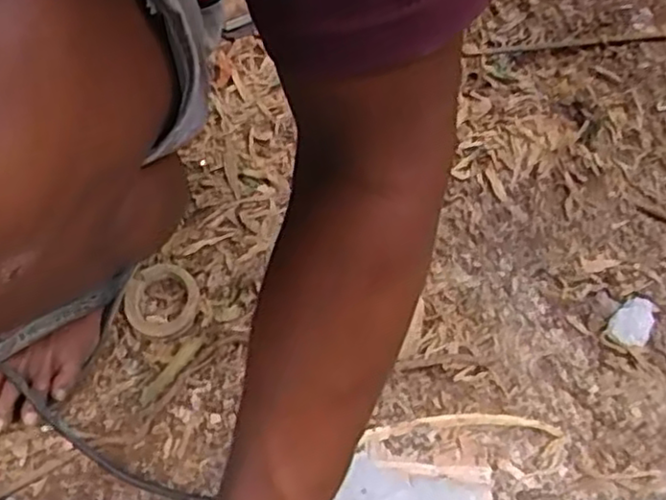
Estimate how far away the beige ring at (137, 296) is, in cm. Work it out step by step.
Edge pixels: (123, 300), (200, 300)
Physical span: about 6.8 cm
Span in pixels = 200 - 123 = 77 px
Focal length: about 690 px
Distance from the camera = focal length * physical span / span in pixels = 690 * 6.8 / 77 = 60.9 cm
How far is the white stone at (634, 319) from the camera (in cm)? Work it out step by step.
Edge pixels: (640, 296), (622, 346)
Physical span: about 4.6 cm
Span in pixels = sqrt((640 - 622)^2 + (346 - 296)^2) = 53 px
Distance from the camera = focal length * physical span / span in pixels = 690 * 4.6 / 53 = 59.9 cm
